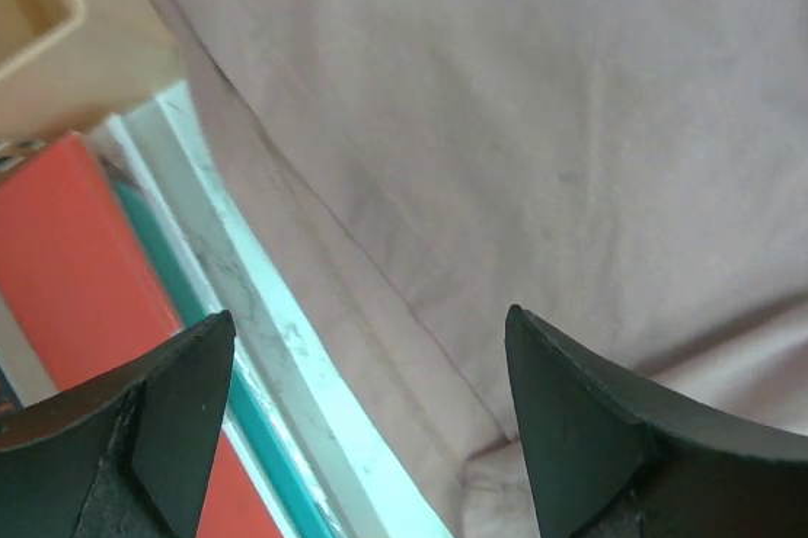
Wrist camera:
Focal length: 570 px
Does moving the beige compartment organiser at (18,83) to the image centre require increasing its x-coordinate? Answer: Yes
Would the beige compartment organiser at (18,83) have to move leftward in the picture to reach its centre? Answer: No
